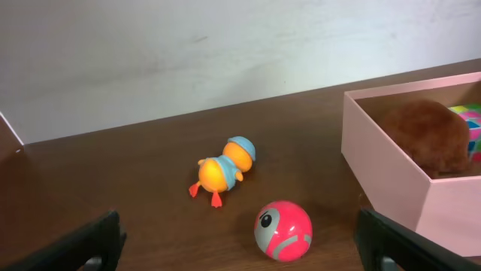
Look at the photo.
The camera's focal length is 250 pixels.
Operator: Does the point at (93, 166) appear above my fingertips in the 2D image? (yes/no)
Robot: Yes.
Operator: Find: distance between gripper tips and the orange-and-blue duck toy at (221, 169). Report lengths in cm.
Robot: 24.2 centimeters away.
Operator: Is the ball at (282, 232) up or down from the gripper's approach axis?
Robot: For pointing at the ball at (282, 232), the required vertical shift in the gripper's frame is down.
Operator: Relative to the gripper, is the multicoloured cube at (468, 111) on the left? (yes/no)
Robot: No.
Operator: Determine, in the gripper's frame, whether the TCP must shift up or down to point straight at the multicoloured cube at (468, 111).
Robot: In the gripper frame, pointing straight at the multicoloured cube at (468, 111) requires the gripper to move down.
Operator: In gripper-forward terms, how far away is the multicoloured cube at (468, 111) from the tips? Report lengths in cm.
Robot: The multicoloured cube at (468, 111) is 23.1 centimeters ahead.
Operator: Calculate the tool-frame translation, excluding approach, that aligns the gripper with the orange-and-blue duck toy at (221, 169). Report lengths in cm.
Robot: It's 2.8 centimeters left and 11.7 centimeters down in the gripper's frame.
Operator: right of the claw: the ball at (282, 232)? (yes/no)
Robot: Yes.
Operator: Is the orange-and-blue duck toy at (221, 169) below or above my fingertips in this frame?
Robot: In the frame, the orange-and-blue duck toy at (221, 169) is above the fingertips.
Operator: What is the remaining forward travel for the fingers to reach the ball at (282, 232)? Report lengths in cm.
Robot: 9.2 centimeters from the fingertips.
